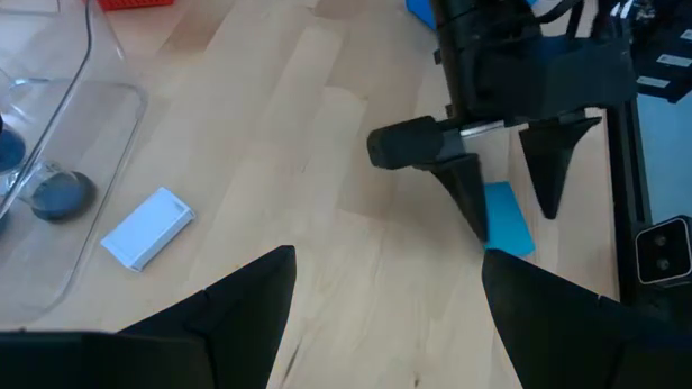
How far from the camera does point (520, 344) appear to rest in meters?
0.084

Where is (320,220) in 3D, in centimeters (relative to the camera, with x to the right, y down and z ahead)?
(-2.1, 2.2, 30.4)

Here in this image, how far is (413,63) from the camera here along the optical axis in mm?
390

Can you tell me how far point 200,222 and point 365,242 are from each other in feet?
0.453

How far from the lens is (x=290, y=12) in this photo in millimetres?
426

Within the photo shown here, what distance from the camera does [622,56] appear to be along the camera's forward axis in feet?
0.614

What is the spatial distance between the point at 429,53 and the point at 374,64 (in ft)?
0.209

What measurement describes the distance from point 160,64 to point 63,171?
150 mm

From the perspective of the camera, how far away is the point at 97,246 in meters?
0.294

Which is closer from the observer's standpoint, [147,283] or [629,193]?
[147,283]

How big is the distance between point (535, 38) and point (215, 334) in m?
0.234

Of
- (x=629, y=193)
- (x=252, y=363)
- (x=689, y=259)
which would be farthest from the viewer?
(x=629, y=193)

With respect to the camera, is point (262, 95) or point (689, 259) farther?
point (262, 95)

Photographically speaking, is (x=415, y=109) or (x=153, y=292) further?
(x=415, y=109)

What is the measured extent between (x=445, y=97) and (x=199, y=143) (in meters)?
0.244

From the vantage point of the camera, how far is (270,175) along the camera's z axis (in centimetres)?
32.4

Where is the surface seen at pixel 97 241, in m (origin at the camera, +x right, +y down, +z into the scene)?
(-0.202, 0.038, 0.296)

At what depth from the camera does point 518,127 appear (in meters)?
0.351

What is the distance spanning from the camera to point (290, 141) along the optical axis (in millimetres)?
342

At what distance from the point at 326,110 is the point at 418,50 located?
13.1 cm

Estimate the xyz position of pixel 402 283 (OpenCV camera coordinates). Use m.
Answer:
(0.044, 0.069, 0.280)

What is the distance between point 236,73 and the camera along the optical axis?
381mm

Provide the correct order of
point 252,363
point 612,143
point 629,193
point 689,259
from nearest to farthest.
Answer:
point 252,363 < point 689,259 < point 629,193 < point 612,143
